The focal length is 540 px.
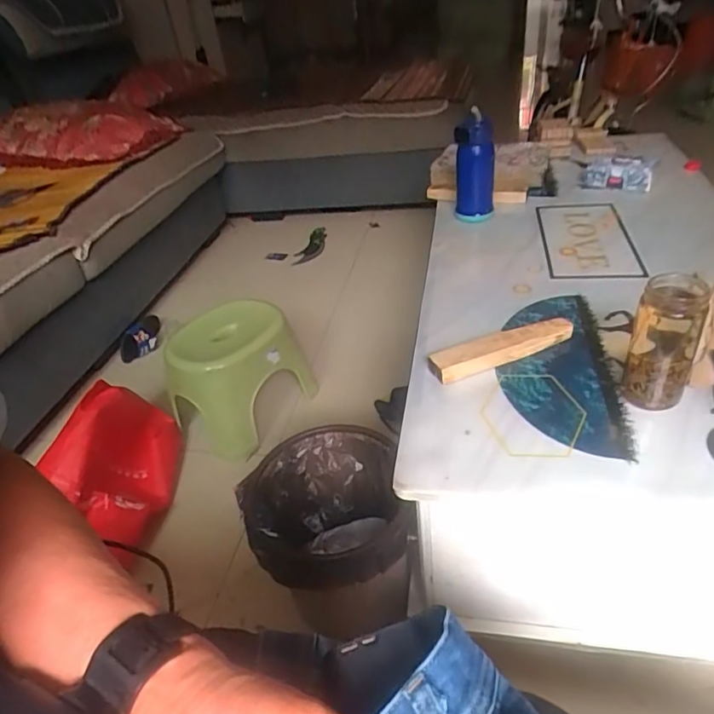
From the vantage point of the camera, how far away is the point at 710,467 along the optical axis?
58.0 cm

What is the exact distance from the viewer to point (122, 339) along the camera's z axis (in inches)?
60.13

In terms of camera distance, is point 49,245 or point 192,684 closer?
point 192,684

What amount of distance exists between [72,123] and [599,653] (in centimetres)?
209.7

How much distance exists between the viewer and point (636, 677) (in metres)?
0.732

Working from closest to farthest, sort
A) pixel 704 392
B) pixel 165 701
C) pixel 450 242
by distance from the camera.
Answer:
1. pixel 165 701
2. pixel 704 392
3. pixel 450 242

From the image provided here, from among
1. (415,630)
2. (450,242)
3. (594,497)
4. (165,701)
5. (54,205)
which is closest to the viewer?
(165,701)

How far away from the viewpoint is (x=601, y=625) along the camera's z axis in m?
0.722

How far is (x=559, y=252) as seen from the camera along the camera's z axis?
3.266 feet

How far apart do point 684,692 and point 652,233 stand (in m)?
0.756

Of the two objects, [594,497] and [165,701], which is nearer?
[165,701]

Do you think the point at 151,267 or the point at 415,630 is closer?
the point at 415,630

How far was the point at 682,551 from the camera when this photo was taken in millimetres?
600

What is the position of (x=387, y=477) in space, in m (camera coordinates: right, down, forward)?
(0.049, 0.197, 0.877)

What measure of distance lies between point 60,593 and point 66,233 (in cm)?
125.4

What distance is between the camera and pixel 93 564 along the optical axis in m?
0.332

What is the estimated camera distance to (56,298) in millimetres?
1359

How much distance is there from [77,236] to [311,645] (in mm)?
1283

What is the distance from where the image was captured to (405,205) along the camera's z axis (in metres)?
2.312

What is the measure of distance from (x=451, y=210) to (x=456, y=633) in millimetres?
1063

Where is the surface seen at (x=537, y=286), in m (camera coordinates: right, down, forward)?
(0.313, -0.122, 0.932)

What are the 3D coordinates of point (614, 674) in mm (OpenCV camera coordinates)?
(351, 433, 731)

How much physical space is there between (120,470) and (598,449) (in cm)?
93.8
